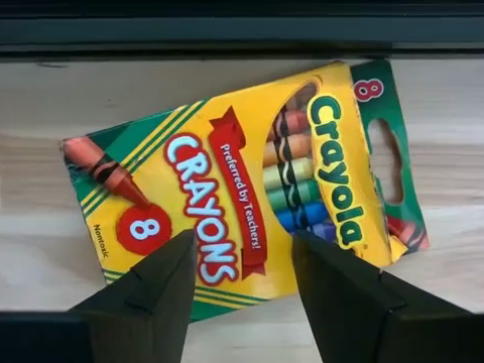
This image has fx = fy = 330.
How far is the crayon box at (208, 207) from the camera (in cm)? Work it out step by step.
True size ≈ 10.8 cm
Endpoints: (93, 241), (407, 150)
Size in the image = sqrt((407 - 93)^2 + (241 - 150)^2) = 327 px
Distance = focal length * true size / size in the image = 330 * 10.8 / 327 = 10.9 cm
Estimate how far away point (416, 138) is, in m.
0.111
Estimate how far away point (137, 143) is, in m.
0.100
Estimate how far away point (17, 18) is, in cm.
9.6
